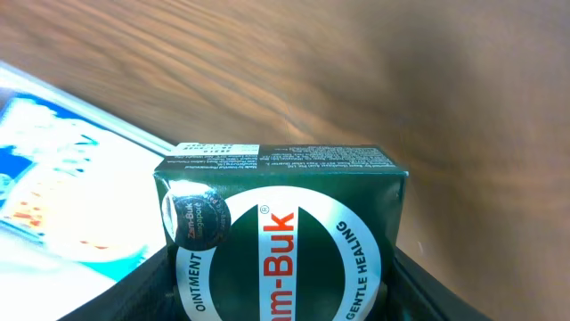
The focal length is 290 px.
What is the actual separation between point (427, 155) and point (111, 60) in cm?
31.6

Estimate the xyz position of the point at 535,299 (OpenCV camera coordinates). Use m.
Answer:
(0.238, 0.131, 0.269)

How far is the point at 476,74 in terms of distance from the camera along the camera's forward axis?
28.9 cm

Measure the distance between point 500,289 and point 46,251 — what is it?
0.414 m

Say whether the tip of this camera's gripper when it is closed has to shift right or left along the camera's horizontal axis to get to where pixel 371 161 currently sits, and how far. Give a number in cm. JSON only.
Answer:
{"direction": "right", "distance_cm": 2.4}

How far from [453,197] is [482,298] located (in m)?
0.096

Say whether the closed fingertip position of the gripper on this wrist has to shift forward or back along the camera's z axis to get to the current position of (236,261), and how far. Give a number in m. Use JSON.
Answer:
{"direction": "back", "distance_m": 0.022}

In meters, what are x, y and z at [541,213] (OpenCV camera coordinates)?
(0.251, 0.053, 0.278)

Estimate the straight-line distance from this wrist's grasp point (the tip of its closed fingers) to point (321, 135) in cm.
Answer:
19.3

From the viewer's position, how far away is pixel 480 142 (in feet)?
0.924

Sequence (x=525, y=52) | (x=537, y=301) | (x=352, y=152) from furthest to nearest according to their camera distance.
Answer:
(x=525, y=52) > (x=537, y=301) > (x=352, y=152)

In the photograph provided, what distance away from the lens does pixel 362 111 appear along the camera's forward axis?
0.915 feet

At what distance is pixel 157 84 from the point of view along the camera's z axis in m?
0.272

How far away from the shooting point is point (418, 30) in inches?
11.42

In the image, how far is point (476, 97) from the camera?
286 millimetres

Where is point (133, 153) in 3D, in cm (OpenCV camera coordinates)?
(-12.7, -0.5, 24.5)

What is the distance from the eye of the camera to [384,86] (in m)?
0.282

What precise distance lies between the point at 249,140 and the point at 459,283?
0.237 meters

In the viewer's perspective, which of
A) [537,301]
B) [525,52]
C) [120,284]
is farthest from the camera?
[525,52]

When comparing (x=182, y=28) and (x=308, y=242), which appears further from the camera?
(x=182, y=28)

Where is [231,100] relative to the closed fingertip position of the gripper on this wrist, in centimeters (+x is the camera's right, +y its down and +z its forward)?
(-4.8, -9.1, 17.9)

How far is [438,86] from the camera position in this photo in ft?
0.936

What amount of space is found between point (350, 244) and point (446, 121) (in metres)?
0.260

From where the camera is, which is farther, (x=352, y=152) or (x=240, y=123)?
(x=240, y=123)

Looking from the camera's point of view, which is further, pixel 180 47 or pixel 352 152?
pixel 180 47

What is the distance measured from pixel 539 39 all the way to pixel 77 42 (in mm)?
461

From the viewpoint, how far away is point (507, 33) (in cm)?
29.5
